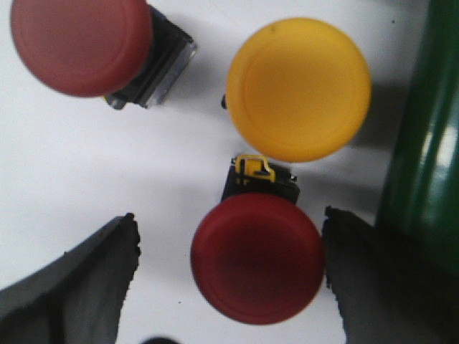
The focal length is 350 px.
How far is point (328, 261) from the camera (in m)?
0.122
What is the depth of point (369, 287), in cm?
9.0
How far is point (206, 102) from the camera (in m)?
0.170
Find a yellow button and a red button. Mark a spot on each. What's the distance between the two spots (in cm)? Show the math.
Yellow button: at (298, 86), depth ≈ 9.2 cm
Red button: at (84, 46), depth ≈ 9.4 cm
Gap across the image ≈ 5.7 cm
Depth gap = 9.4 - 9.2 = 0.2 cm
Distance = √(gap across the image² + depth gap²) = √(5.7² + 0.2²) = 5.7 cm
